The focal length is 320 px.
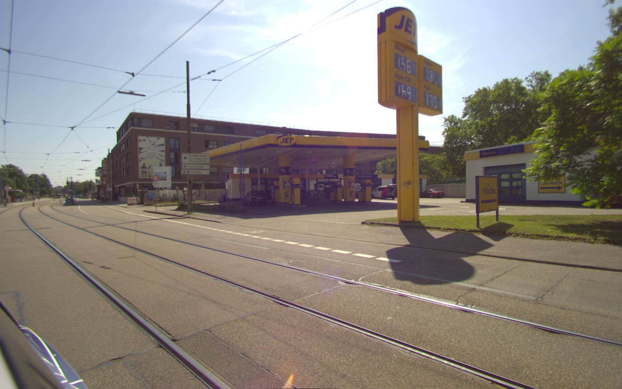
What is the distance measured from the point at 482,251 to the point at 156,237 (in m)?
10.7

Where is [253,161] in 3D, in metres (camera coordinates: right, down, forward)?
(-5.67, -3.29, 34.59)

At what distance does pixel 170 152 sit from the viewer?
67.8m

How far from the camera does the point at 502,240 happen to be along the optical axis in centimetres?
901

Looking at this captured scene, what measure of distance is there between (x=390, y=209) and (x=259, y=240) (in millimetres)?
15036

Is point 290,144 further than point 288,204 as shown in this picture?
No

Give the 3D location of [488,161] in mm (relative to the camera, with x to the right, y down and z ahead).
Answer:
(15260, -2609, 27116)

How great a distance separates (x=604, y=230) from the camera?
28.8 ft

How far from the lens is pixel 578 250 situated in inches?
293

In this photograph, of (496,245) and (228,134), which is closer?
(496,245)

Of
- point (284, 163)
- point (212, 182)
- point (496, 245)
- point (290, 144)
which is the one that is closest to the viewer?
point (496, 245)

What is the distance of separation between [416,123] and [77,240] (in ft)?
43.0

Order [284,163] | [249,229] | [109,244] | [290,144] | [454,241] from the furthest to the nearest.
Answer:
[284,163] → [290,144] → [249,229] → [109,244] → [454,241]

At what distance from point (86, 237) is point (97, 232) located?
6.96 feet

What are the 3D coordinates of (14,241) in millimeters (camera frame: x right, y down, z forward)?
(-10359, 1679, 11464)

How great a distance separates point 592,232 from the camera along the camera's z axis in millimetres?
8752

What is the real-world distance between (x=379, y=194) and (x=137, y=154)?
48465 mm

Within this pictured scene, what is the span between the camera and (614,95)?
11783 millimetres

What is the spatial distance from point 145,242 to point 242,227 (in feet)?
18.1

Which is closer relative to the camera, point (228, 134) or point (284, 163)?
point (284, 163)

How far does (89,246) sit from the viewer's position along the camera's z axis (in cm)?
992

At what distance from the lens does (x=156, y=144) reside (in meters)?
66.3

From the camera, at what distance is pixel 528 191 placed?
24.0 meters
